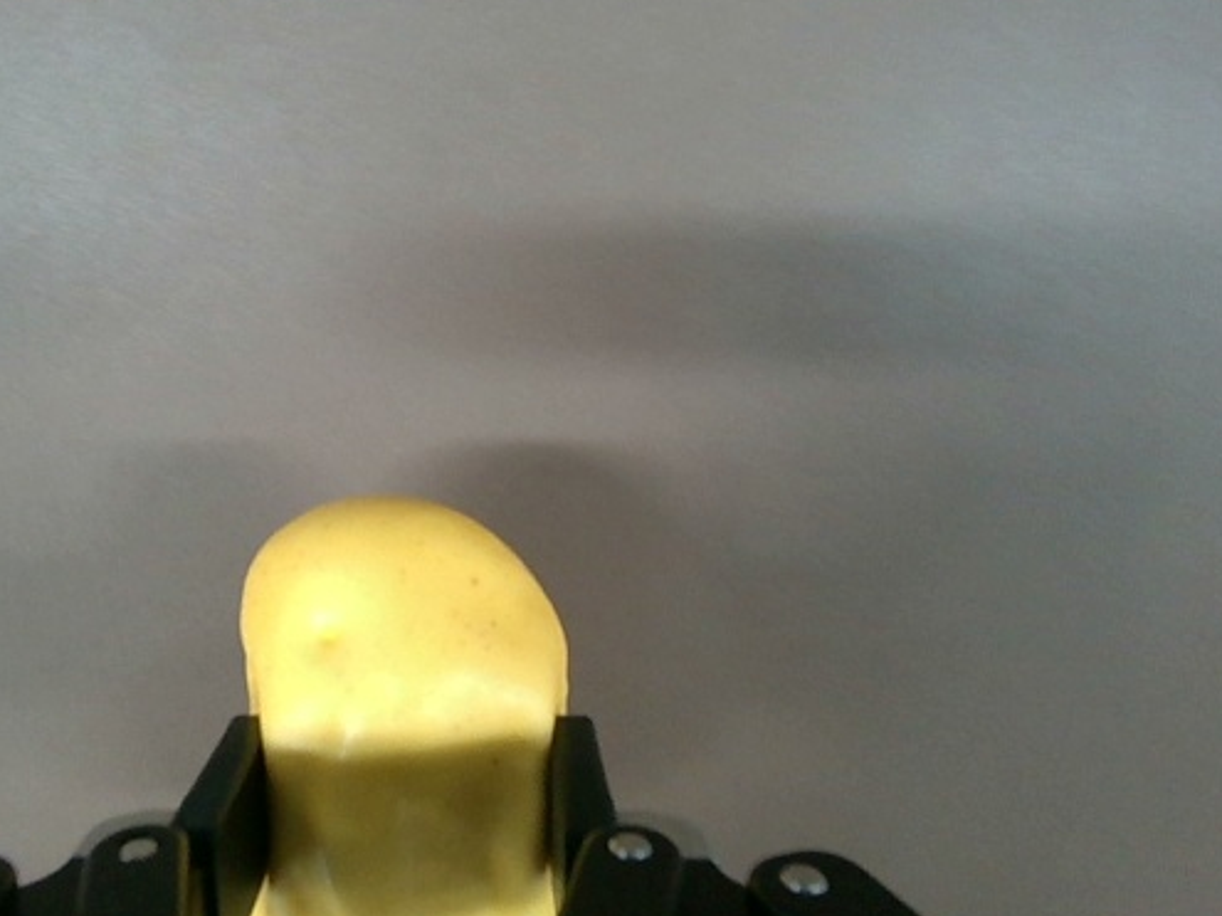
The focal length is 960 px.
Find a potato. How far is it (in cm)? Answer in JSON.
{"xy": [406, 653], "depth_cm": 13.7}
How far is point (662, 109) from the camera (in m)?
0.211
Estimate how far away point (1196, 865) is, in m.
0.252
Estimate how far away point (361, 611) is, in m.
0.138
